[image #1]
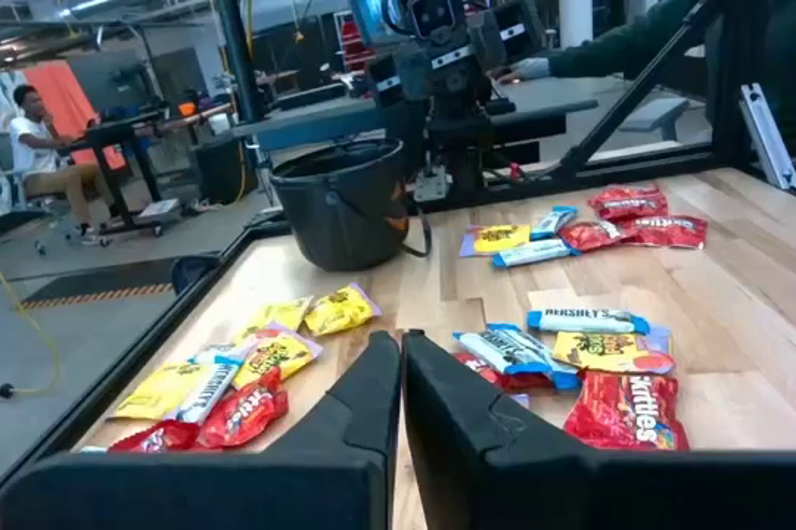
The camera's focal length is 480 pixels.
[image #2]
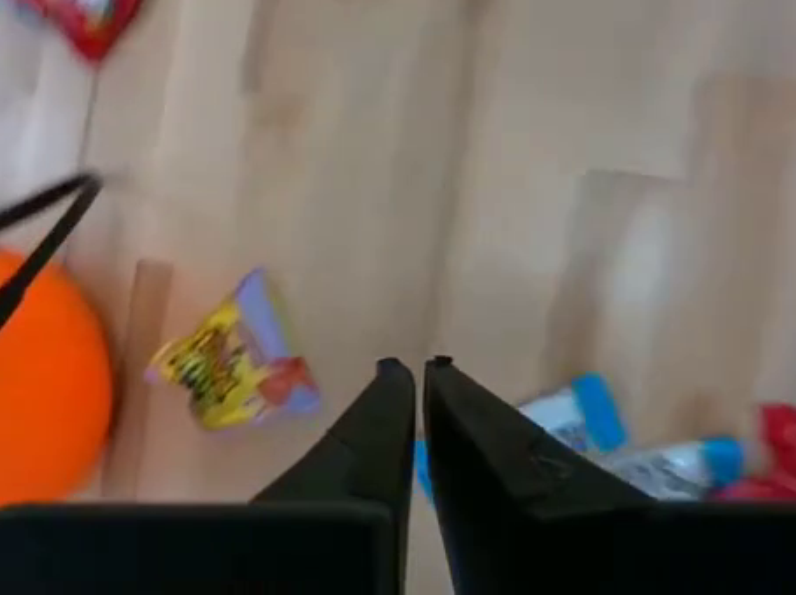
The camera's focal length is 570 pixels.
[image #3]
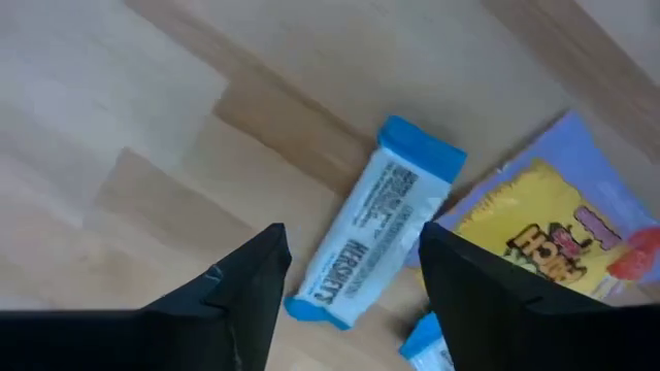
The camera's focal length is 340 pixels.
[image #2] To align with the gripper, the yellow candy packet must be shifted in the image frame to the right.
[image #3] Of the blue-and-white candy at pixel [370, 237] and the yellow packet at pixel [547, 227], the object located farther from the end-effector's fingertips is the yellow packet.
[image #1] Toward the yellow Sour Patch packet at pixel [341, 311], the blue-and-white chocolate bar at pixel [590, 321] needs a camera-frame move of 21.3 centimeters to the left, 0.0 centimeters up and 9.7 centimeters forward.
